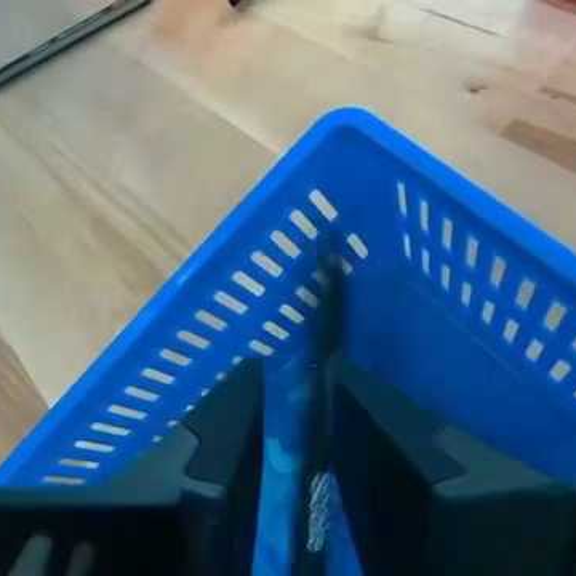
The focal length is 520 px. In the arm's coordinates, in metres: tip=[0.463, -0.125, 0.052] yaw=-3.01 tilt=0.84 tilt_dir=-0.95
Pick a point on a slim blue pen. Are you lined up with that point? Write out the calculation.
Slim blue pen: at (308, 480)
Where the gripper would land if lowered straight down: (365, 406)
Error right in the image ≈ -0.016 m
Error up in the image ≈ -0.020 m
Image right, in the arm's axes = (cos(yaw), sin(yaw)) = (cos(-3.01), sin(-3.01)) = (-0.991, -0.131)
Image up, in the arm's axes = (-sin(yaw), cos(yaw)) = (0.131, -0.991)
Move = error right × image right + error up × image up = -0.016 × (-0.991, -0.131) + (-0.020) × (0.131, -0.991) = (0.013, 0.022) m
Target = tip + move = (0.463, -0.125) + (0.013, 0.022) = (0.476, -0.103) m
Distance to move = √(0.013² + 0.022²) = 0.026 m
Lined up (within 0.02 m)? 0.026 ≥ 0.02, so no
